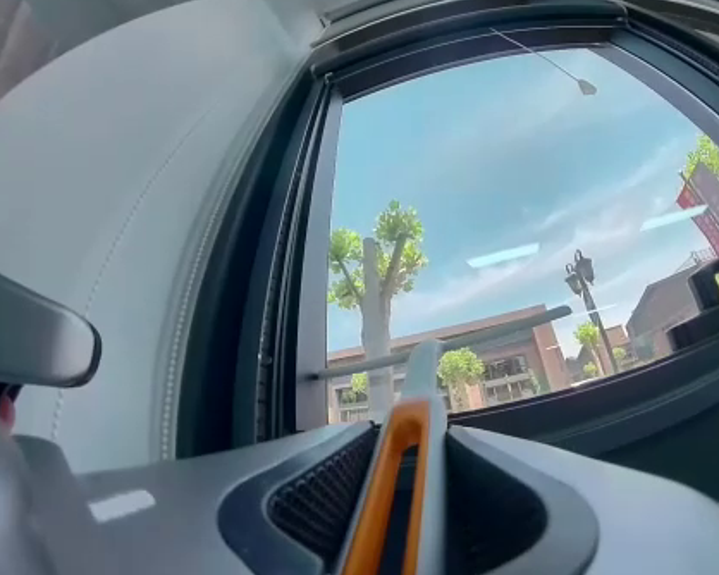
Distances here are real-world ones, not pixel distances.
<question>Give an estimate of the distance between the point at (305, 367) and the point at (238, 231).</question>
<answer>161 mm</answer>
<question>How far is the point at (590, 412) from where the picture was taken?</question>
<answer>108 mm</answer>
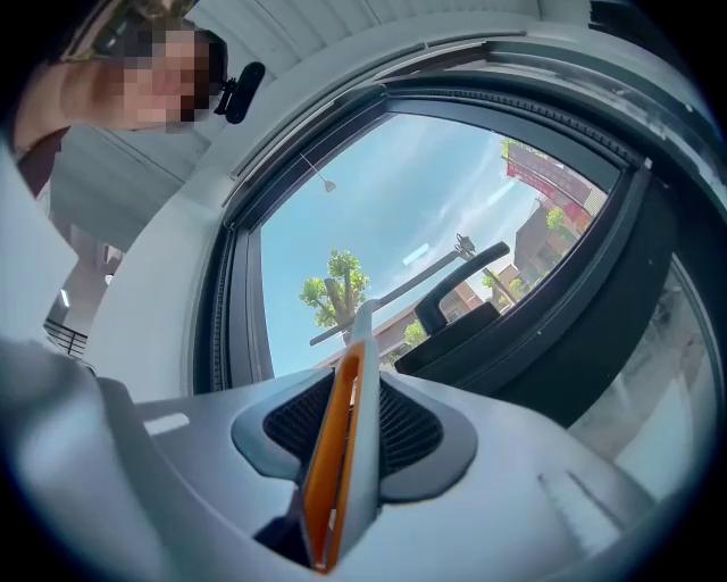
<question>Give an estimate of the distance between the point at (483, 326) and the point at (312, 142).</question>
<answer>707 mm</answer>
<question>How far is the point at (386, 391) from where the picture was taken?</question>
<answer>84 mm</answer>
